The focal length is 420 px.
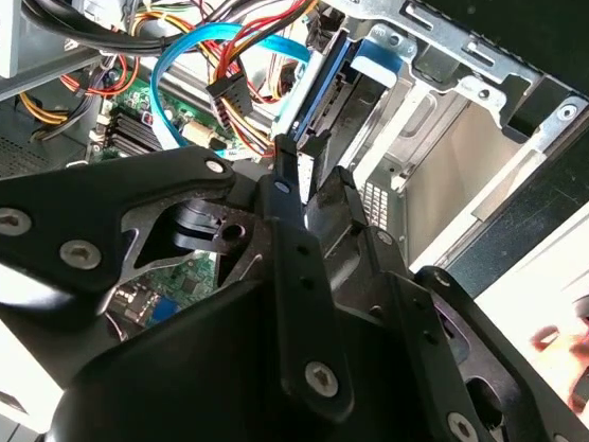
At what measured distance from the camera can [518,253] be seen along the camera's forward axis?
16.0 centimetres

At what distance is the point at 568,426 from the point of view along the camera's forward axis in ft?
0.287

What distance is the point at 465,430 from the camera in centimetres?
6.9

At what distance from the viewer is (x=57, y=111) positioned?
1.060 ft

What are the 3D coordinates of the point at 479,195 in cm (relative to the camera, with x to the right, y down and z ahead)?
(6.9, -1.0, 15.9)

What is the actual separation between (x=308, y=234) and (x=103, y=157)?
0.335 meters

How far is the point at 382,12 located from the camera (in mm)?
129

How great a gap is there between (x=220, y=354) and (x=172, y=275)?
1.305 feet

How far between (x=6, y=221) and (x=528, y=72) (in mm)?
143

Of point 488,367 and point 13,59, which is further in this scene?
point 13,59

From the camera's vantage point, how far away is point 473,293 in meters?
0.174

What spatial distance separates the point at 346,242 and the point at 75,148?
342 mm

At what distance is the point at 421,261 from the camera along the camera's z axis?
179 mm

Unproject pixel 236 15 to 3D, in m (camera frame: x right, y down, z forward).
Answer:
(-0.034, -0.119, 0.237)

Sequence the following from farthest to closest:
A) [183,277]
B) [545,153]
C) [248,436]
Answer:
1. [183,277]
2. [545,153]
3. [248,436]

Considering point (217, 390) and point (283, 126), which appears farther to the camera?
point (283, 126)

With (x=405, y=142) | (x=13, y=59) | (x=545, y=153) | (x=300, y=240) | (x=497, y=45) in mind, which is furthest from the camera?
(x=405, y=142)

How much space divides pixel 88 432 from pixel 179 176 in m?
0.060

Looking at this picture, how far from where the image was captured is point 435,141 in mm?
319

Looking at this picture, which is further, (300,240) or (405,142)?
(405,142)

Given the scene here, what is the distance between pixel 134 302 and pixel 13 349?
423 millimetres

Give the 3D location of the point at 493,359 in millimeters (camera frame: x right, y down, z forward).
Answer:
(46, 32, 100)

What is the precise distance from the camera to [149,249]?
0.101 metres
